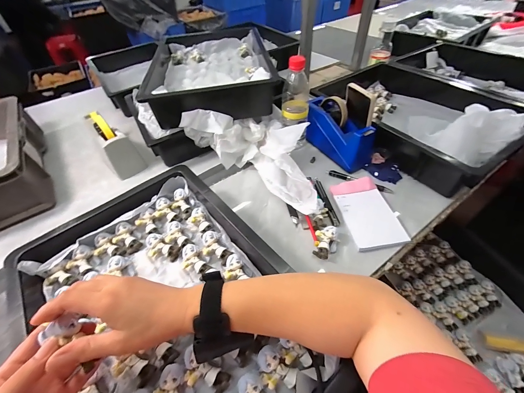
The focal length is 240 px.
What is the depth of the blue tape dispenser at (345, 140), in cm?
57.0
